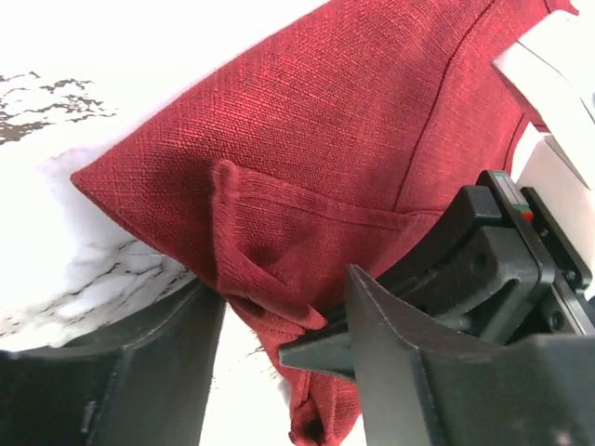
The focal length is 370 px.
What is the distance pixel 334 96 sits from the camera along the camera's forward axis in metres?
0.146

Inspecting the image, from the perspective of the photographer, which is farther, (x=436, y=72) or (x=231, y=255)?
(x=436, y=72)

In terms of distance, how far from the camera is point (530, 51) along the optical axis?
112 mm

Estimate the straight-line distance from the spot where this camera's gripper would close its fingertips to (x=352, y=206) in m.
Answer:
0.055

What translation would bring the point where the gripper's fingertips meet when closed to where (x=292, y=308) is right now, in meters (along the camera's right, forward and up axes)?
(0.003, 0.002, -0.015)

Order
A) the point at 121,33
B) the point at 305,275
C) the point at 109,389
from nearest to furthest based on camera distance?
the point at 109,389 < the point at 121,33 < the point at 305,275

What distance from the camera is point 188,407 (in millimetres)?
101

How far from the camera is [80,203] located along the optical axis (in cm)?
10.7

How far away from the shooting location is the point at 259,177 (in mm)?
133

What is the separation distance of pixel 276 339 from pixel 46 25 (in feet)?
0.486

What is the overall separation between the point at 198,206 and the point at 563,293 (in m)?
0.119

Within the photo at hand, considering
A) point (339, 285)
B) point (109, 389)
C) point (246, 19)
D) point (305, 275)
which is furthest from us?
point (339, 285)

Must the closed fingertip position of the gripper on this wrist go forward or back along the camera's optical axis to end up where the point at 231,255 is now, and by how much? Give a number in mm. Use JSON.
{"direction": "back", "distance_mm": 26}

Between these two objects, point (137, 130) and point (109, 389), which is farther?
point (137, 130)

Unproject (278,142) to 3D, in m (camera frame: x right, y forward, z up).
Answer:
(-0.008, 0.134, 0.031)

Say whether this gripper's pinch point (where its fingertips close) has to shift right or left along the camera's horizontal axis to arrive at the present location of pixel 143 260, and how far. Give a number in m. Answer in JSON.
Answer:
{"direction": "left", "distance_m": 0.049}

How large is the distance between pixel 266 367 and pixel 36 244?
0.442 feet

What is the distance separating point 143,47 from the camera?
0.102 metres

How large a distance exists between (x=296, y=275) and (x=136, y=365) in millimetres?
107

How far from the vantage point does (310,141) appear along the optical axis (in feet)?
0.481

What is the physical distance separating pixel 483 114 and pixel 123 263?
234 millimetres

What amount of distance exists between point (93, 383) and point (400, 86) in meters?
0.166

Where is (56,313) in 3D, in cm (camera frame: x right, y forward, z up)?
(-7.8, 11.5, -2.7)

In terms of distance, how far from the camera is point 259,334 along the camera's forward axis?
0.575ft

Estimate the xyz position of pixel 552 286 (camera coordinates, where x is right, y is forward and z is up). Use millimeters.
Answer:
(81, 116, -19)

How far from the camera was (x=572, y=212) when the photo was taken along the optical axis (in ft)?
0.401

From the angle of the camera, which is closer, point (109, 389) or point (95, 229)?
point (109, 389)
